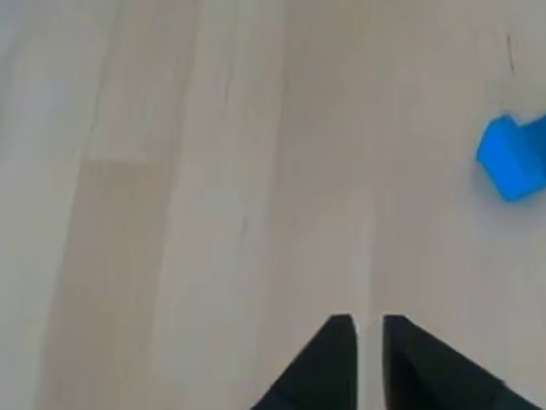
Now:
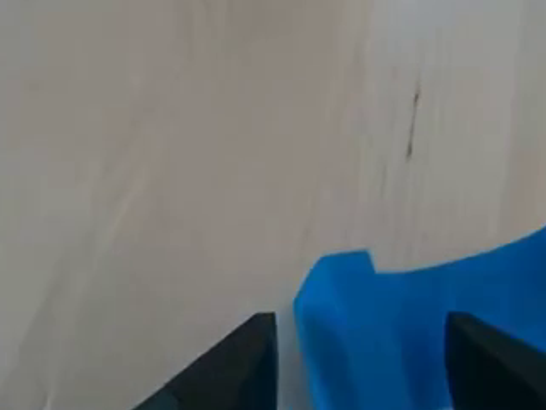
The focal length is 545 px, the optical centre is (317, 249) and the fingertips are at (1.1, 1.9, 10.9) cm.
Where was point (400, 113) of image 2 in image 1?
[502, 50]
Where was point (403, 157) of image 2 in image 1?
[510, 71]
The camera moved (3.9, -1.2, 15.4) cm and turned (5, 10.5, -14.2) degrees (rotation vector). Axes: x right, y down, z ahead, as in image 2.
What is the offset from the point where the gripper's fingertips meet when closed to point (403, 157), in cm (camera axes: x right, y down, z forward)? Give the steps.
In image 1: (510, 71)
Lens distortion: small
With the camera's turn undone = (510, 71) rotated by (-5, -10.5, 14.2) degrees = (430, 166)
Disparity in x = 430 − 403 = 27 px
Pixels from centre = 430 − 317 = 113 px
Depth = (focal length × move right − pixels from centre × move ahead) / disparity = (545 × 3.9 − 113 × 15.4) / 27 = (2125.5 − 1740.2) / 27 = 385.3 / 27 = 14.3 cm
Right of the camera = (x − centre x) × depth / focal length = (403 − 317) × 14.3 / 545 = 2.3 cm
Down from the camera = (y − centre y) × depth / focal length = (157 − 249) × 14.3 / 545 = -2.4 cm
Offset = (right, down, depth) − fingertips = (2.3, -2.4, 14.3) − (1.1, 1.9, 10.9) = (1.2, -4.3, 3.4) cm
Between the fingers? no
